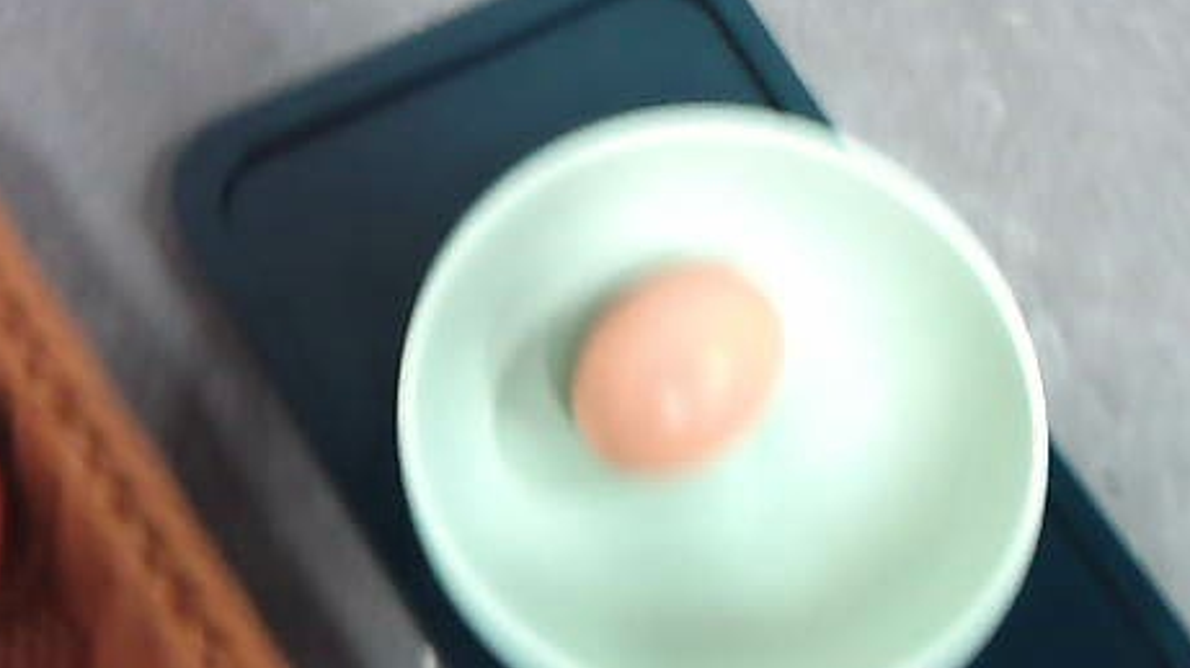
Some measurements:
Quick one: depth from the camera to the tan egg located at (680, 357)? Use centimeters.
27.9 cm

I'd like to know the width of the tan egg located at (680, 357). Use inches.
2.2 in

